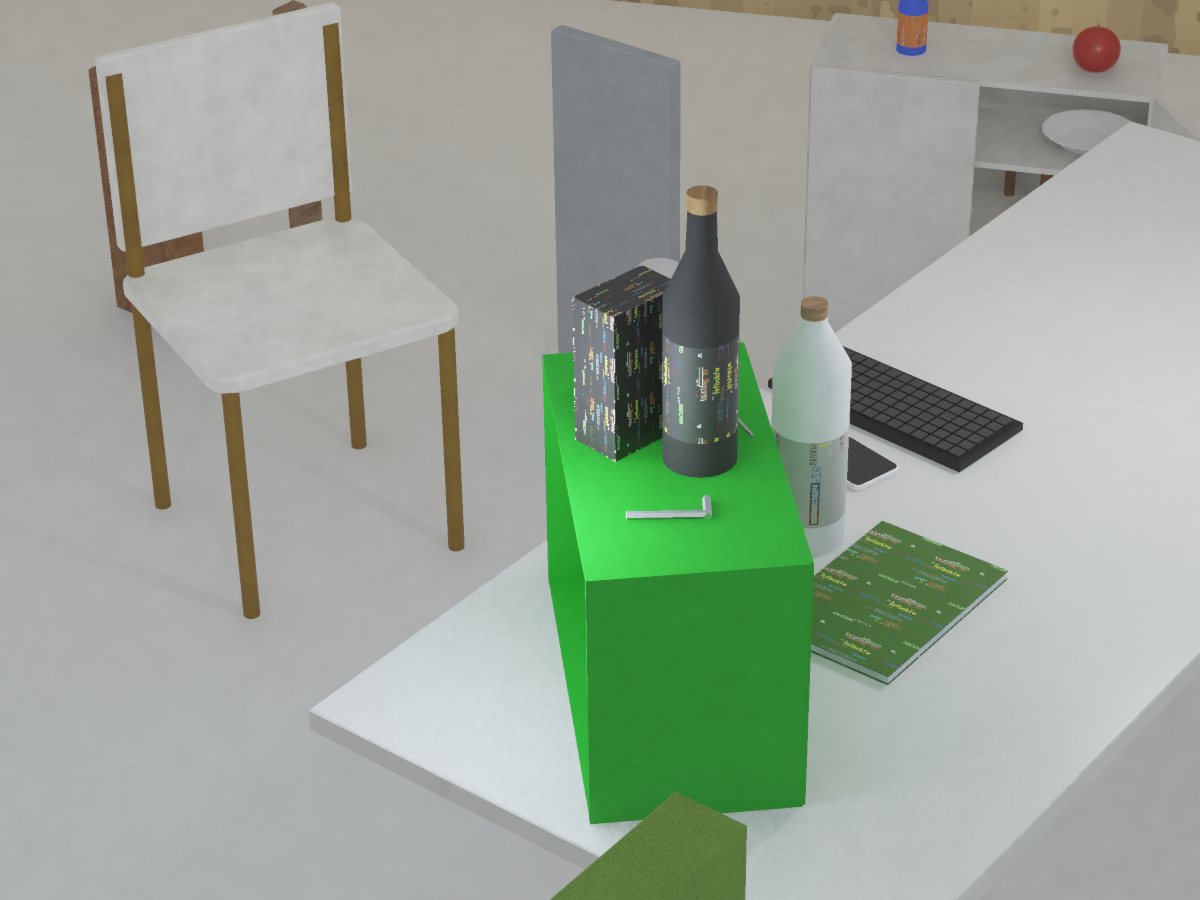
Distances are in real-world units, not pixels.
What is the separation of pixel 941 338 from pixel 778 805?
3.233ft

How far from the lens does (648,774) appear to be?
2.734m

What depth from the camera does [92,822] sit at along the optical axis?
13.344 ft

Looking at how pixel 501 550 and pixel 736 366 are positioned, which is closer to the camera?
pixel 736 366

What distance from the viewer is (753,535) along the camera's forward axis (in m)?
2.664

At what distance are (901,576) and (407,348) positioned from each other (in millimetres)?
2281

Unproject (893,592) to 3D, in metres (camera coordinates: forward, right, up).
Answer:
(3.075, 0.330, -0.160)

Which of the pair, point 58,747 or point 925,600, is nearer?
point 925,600

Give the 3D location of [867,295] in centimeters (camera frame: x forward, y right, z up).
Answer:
(472.1, 46.1, 26.6)

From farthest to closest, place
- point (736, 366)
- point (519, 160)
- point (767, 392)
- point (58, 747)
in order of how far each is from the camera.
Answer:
point (519, 160) → point (58, 747) → point (767, 392) → point (736, 366)

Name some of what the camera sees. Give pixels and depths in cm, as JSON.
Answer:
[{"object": "keyboard", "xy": [923, 415], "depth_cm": 338.4}, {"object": "bottle", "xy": [814, 423], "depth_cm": 306.0}]

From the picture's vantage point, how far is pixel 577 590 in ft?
10.156

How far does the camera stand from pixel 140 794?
13.520 feet

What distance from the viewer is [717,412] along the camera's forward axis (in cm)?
271.5

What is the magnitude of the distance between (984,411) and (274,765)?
135.7 centimetres

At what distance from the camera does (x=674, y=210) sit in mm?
4794

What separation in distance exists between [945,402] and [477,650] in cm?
74.6

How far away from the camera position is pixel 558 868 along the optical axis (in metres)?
3.968
